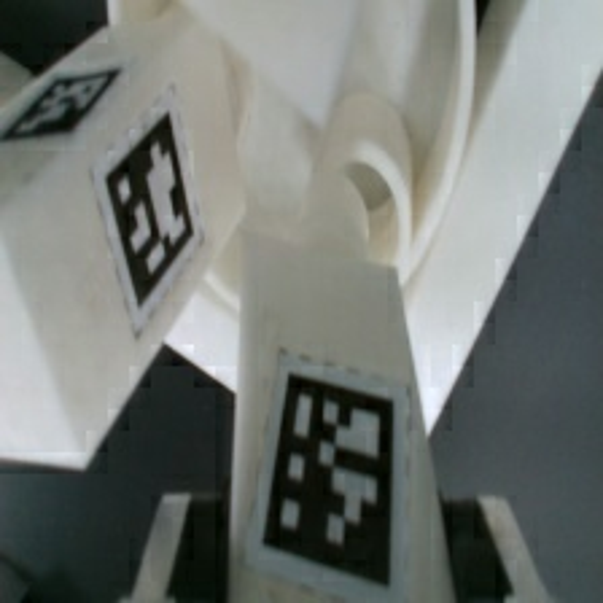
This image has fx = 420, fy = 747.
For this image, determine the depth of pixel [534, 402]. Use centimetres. 17.0 centimetres
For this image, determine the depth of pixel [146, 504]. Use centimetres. 25.5 centimetres
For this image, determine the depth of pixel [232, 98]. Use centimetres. 14.1 centimetres
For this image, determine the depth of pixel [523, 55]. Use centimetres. 10.2 centimetres
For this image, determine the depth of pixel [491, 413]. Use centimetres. 17.6 centimetres
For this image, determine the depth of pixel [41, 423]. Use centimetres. 9.1 centimetres
